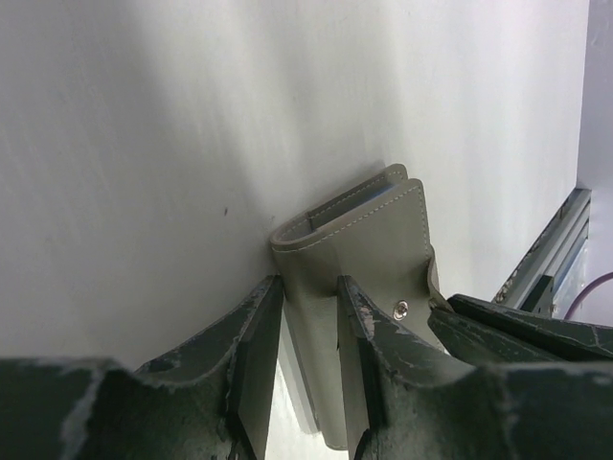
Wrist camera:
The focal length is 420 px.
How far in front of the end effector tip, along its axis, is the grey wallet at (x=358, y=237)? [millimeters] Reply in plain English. The approach-axis offset between the TCP and the grey wallet at (x=358, y=237) is 14 mm.
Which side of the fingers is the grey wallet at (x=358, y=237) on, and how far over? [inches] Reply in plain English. Taken left-right from the claw, the grey wallet at (x=358, y=237) is located 0.8 in to the right.
